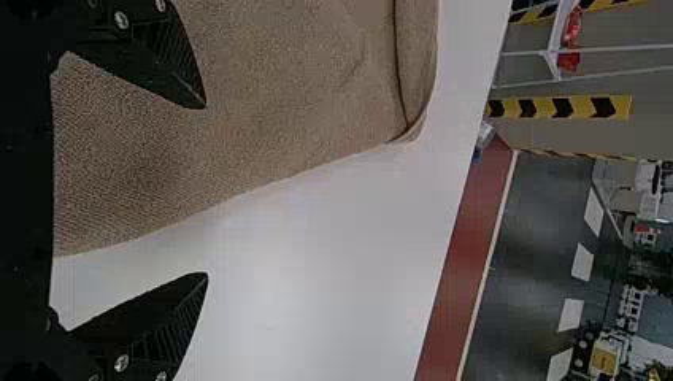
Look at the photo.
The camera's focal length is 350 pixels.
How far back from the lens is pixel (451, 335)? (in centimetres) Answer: about 258.0 centimetres
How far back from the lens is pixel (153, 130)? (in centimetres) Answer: about 21.2 centimetres
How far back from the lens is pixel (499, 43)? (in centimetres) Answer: about 55.7 centimetres
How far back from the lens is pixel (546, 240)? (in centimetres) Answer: about 417.6 centimetres
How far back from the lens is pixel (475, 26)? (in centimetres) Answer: about 50.8 centimetres
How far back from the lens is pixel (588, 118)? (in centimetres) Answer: about 190.9 centimetres
